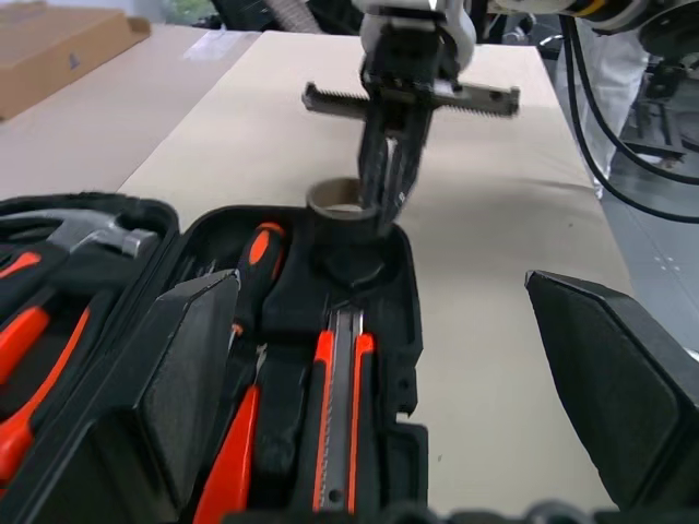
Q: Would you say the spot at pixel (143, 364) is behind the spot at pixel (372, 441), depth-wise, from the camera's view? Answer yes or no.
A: no
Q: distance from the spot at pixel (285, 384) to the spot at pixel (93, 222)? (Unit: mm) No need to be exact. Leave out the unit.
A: 178
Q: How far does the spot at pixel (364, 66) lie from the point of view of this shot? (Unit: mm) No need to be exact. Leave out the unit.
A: 239
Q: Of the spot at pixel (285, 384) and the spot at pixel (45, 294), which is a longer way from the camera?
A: spot at pixel (45, 294)
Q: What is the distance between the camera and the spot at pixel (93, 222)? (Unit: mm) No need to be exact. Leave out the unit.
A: 277
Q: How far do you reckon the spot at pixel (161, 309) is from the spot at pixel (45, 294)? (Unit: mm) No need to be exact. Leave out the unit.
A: 206
